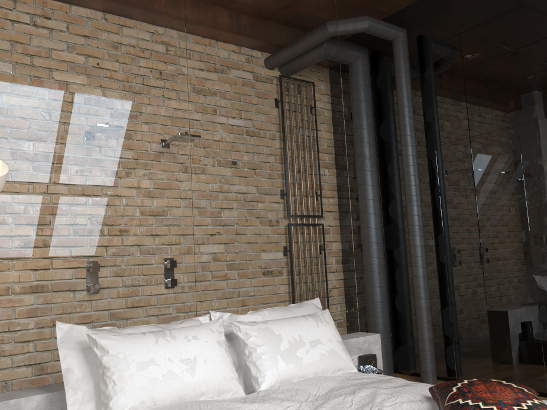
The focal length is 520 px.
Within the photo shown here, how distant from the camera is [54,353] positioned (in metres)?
2.71

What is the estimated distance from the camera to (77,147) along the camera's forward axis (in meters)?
2.92

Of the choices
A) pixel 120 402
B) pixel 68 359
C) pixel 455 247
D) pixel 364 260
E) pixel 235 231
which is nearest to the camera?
pixel 120 402

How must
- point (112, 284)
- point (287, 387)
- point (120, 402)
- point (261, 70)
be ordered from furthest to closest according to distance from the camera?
point (261, 70) → point (112, 284) → point (287, 387) → point (120, 402)

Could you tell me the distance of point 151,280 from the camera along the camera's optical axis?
121 inches

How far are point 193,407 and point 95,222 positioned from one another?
3.96 ft

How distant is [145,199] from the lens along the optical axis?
312 cm

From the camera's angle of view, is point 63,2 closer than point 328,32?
Yes

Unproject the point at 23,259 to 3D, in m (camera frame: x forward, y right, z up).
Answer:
(2.68, -1.28, -0.28)

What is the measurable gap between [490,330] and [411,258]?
0.83 meters

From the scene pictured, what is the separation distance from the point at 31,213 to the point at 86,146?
484 mm

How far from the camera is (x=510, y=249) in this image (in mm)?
4030

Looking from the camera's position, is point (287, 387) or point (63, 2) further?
point (63, 2)

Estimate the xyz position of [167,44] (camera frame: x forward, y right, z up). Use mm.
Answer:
(3346, -675, 1025)

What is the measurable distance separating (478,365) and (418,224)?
1220 mm

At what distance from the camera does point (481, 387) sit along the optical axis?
78.7 inches

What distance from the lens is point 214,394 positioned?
2535mm

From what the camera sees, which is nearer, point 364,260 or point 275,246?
point 275,246

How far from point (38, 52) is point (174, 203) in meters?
1.12

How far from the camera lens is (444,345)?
4.47 m

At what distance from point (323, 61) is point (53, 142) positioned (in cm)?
222

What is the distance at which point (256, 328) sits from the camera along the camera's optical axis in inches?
114

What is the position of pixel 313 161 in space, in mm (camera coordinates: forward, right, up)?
(3975, 300, 331)
